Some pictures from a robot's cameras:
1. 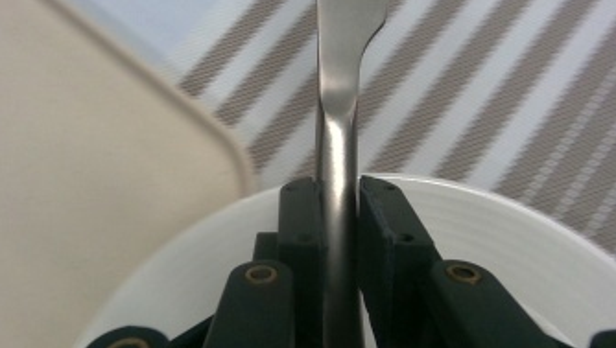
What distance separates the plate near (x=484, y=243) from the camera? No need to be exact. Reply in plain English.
5 inches or so.
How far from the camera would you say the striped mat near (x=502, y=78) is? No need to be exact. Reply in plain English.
The camera is 7 inches from the striped mat near (x=502, y=78).
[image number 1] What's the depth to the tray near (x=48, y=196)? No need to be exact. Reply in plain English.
7 inches, roughly.
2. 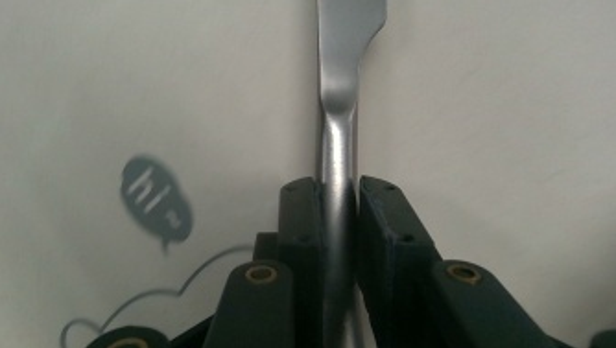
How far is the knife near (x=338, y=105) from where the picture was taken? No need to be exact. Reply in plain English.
About 4 inches from the camera.
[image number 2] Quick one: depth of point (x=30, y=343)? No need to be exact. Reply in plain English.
Maybe 5 inches.
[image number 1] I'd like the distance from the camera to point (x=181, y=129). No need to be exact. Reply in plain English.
Approximately 7 inches.
